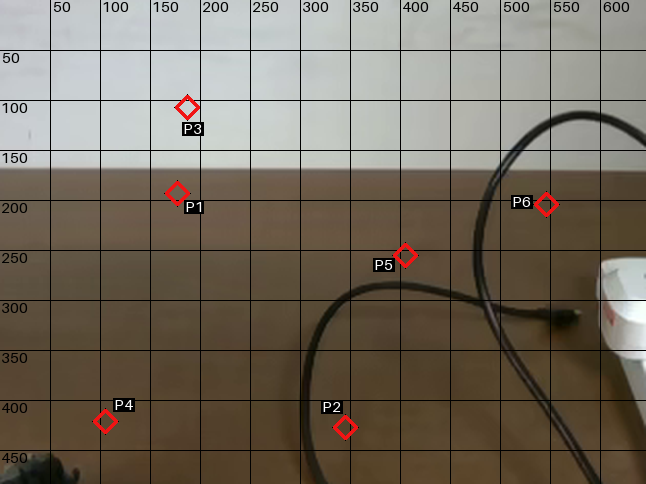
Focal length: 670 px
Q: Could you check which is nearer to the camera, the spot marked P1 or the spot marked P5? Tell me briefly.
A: The spot marked P5, by the look of it.
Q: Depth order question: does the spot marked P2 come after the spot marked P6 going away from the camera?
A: no
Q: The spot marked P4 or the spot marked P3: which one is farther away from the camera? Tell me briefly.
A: The spot marked P3 is further away.
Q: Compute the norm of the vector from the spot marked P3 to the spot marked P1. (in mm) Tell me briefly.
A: Estimated: 81mm.
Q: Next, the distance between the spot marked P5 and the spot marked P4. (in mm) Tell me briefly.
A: Somewhere around 230mm.
